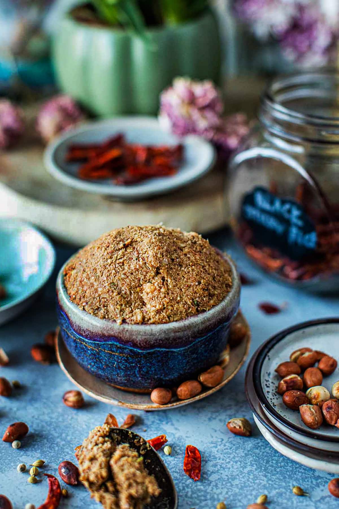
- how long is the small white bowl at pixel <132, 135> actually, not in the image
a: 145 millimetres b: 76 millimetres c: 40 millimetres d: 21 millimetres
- a
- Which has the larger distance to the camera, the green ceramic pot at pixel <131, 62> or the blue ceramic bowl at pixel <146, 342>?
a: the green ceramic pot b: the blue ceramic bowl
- a
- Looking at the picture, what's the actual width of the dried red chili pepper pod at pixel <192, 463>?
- 10 millimetres
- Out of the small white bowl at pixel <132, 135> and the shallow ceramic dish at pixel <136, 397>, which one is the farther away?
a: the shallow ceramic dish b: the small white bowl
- b
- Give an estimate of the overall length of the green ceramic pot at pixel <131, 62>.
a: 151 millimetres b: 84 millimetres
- a
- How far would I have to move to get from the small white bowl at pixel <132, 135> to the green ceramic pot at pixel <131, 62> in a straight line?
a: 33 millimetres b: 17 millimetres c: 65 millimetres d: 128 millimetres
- c
